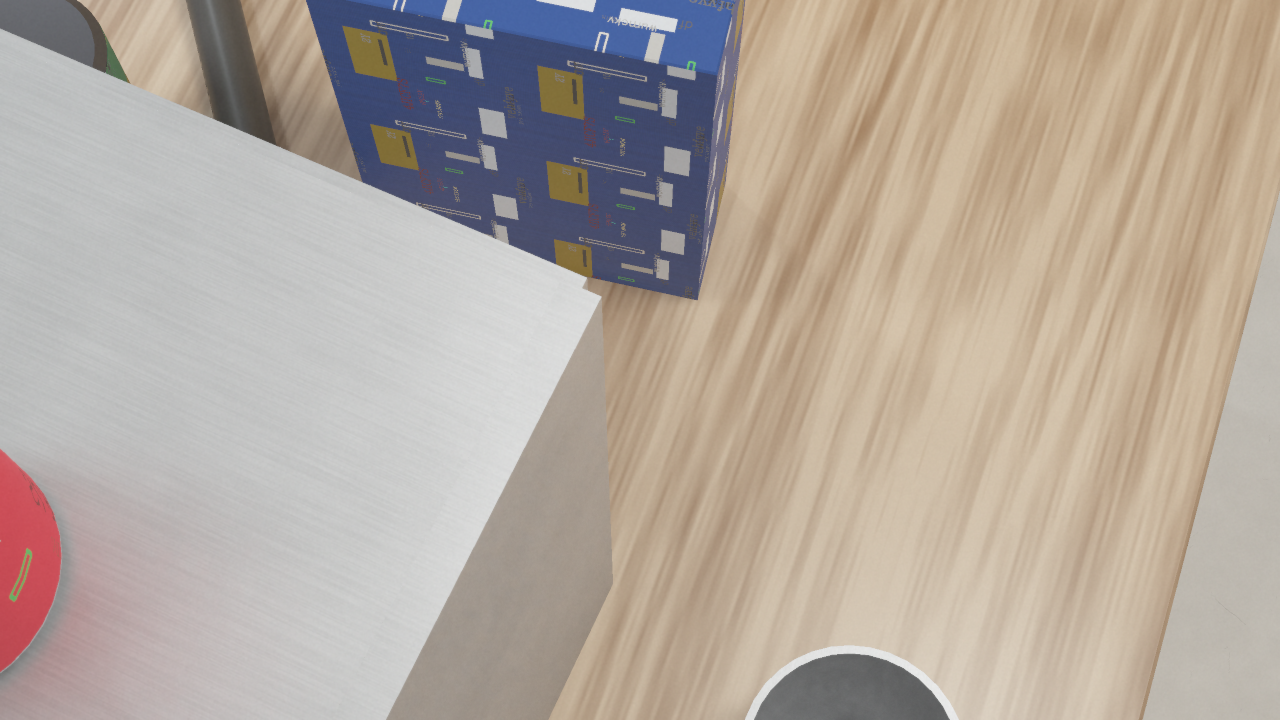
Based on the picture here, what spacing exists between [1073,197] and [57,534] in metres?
0.531

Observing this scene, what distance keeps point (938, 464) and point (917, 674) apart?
0.456ft

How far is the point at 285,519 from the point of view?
17.40 inches

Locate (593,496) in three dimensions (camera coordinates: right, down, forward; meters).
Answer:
(-0.016, 0.046, 0.595)

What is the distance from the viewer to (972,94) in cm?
83.8

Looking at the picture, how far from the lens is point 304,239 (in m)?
0.470

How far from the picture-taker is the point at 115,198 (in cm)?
47.4

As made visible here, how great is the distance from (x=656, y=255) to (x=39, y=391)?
0.353 meters

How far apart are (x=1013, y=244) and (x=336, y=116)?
32.2cm

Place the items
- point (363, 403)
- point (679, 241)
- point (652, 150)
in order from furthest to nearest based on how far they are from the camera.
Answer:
point (679, 241), point (652, 150), point (363, 403)

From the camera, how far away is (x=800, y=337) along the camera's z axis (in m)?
0.793

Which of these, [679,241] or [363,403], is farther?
[679,241]

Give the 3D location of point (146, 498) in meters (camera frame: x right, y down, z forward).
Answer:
(-0.124, 0.035, 0.444)

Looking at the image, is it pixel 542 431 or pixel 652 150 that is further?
pixel 652 150

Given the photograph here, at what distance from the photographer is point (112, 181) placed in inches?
18.74

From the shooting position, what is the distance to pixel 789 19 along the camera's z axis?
2.799ft

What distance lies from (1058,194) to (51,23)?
0.451 m

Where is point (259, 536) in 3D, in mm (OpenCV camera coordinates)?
(-95, 44, 440)

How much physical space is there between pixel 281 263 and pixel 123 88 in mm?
71

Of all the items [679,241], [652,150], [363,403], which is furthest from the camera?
[679,241]

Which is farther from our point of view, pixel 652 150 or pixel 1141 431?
pixel 1141 431

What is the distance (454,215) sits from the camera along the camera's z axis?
773mm

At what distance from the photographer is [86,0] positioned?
2.806ft
